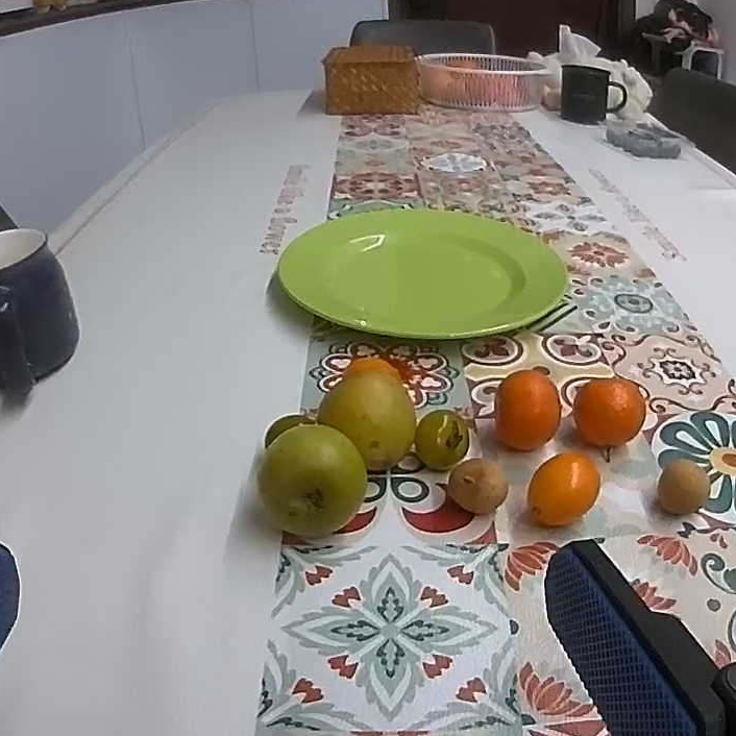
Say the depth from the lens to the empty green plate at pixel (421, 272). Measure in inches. Close to 19.4 in.
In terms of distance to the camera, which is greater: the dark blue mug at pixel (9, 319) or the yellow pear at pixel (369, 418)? The dark blue mug.
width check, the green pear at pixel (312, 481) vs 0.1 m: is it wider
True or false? False
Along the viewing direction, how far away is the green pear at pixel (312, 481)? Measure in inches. 10.5 in from the camera.
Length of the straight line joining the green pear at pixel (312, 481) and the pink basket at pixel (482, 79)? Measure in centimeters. Looks like 96.8 cm.
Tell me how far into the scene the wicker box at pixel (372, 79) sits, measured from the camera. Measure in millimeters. 992 mm or so.
